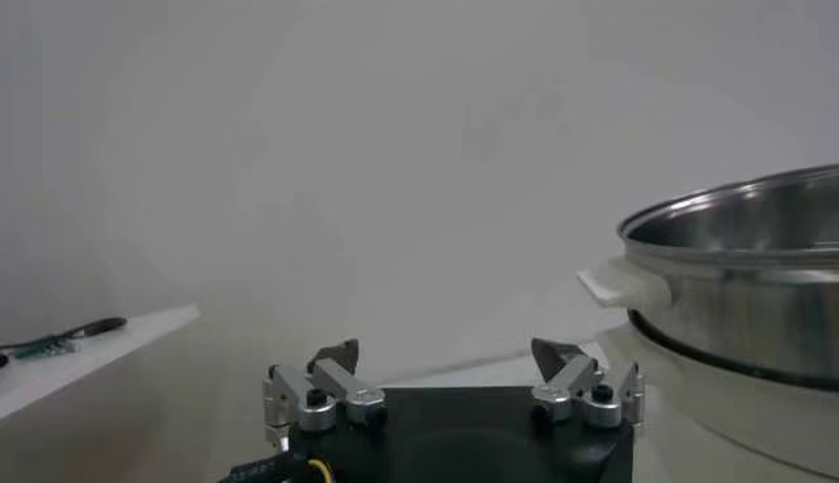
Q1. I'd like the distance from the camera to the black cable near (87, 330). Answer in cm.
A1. 54.8 centimetres.

